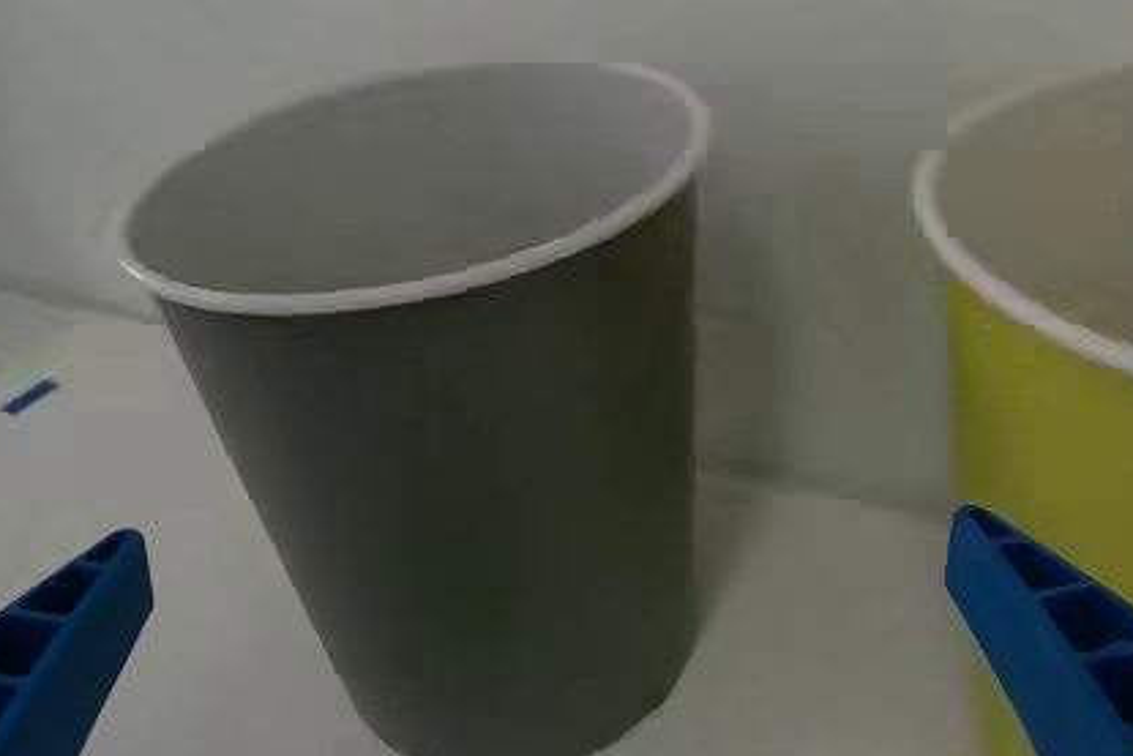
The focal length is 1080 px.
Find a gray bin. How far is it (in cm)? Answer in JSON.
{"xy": [446, 457], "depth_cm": 32.2}
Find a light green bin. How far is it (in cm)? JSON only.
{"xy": [1087, 457], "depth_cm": 23.6}
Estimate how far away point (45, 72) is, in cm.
69.7
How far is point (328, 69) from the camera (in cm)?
56.8
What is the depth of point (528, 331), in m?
0.30
